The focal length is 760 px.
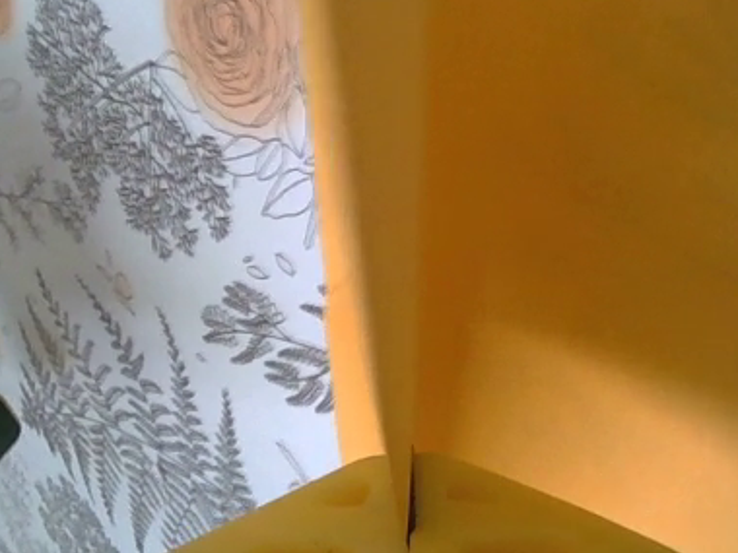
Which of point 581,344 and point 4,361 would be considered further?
point 4,361

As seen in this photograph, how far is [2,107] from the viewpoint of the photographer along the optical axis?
0.220 meters

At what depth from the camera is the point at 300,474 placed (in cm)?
17.3

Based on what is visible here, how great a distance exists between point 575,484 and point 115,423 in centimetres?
16.5

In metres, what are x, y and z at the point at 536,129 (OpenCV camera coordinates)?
(0.022, -0.020, 0.099)

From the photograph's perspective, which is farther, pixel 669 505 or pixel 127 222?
pixel 127 222

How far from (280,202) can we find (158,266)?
56 millimetres

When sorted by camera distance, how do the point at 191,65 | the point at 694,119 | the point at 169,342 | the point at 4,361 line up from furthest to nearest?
1. the point at 4,361
2. the point at 169,342
3. the point at 191,65
4. the point at 694,119

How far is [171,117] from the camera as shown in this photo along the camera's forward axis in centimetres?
16.0

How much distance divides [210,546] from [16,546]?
0.362 m

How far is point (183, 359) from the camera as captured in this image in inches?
7.61

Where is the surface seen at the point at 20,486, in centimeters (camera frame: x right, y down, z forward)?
(-15.0, 9.0, 34.1)

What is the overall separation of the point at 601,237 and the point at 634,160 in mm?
12

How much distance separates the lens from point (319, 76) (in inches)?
4.87

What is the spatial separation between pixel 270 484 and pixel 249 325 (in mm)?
42

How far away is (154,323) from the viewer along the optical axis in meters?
0.198

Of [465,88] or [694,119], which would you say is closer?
[694,119]

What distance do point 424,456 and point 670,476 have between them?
3.7 cm

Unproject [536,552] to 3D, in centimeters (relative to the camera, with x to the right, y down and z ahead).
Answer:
(1.6, 2.5, 7.2)

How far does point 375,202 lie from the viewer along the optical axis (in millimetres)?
121

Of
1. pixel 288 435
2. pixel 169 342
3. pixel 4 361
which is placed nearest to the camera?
pixel 288 435

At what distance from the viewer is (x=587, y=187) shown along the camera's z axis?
0.317 ft

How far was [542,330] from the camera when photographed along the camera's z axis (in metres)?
0.110
